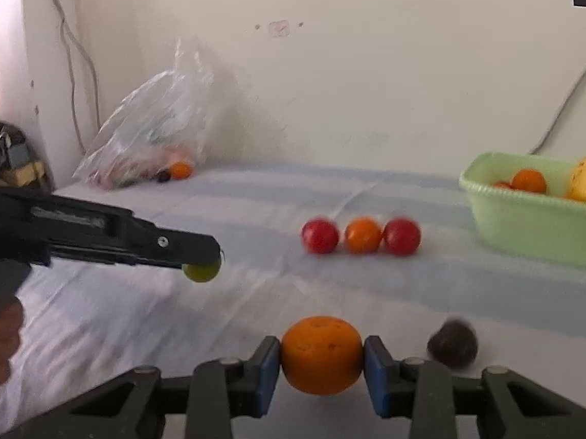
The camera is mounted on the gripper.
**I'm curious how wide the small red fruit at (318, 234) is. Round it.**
0.03 metres

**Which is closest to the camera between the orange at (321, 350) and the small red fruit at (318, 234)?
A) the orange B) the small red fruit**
A) the orange

